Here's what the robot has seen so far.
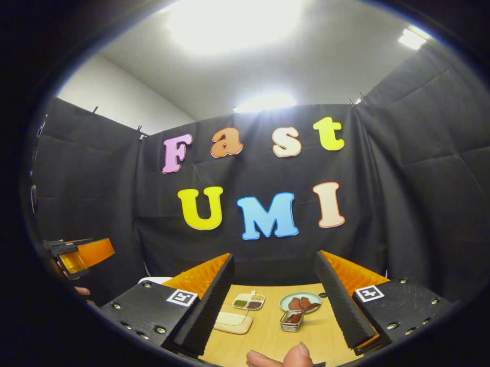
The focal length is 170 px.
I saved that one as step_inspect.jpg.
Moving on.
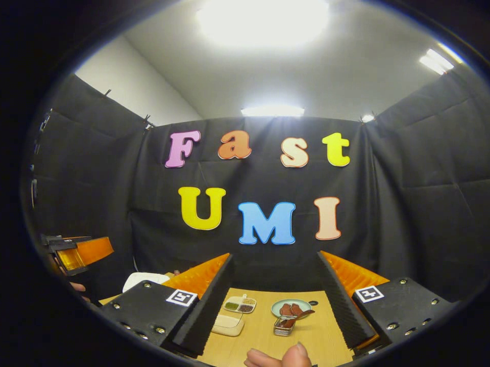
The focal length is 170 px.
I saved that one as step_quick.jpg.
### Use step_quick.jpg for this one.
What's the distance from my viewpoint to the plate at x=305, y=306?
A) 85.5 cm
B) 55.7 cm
B

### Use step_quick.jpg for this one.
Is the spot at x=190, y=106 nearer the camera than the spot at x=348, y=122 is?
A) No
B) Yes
A

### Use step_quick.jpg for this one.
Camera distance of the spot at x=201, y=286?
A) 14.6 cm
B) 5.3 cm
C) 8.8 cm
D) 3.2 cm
C

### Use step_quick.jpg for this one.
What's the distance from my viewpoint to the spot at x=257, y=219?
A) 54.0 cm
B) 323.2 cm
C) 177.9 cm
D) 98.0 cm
D

